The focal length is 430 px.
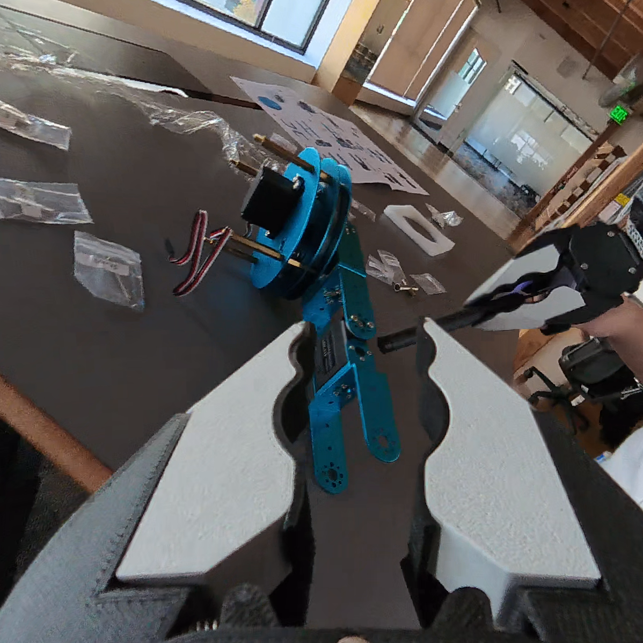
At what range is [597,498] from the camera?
0.066 m

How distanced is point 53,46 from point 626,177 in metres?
5.166

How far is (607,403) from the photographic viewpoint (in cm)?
305.4

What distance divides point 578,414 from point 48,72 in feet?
12.787

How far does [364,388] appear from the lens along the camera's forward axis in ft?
0.845

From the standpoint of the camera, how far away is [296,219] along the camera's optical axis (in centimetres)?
33.4

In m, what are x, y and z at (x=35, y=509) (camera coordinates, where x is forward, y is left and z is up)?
(1.021, 0.636, -0.436)

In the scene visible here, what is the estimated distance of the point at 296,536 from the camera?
7.1 cm

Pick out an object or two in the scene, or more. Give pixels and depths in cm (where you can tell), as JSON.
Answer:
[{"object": "blue metal arm assembly", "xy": [332, 293]}, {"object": "printed sheet", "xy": [332, 137], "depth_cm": 87.9}, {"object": "dark table", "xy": [75, 305], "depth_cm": 27.8}]

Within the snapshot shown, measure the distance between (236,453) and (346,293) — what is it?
0.761 ft

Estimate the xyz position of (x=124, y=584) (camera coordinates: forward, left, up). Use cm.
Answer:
(6.3, 2.8, -3.9)

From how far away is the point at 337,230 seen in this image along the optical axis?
329 mm

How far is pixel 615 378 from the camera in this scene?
2.926 meters

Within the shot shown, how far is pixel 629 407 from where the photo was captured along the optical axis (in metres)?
3.025

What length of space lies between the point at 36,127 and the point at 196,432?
39.7 centimetres
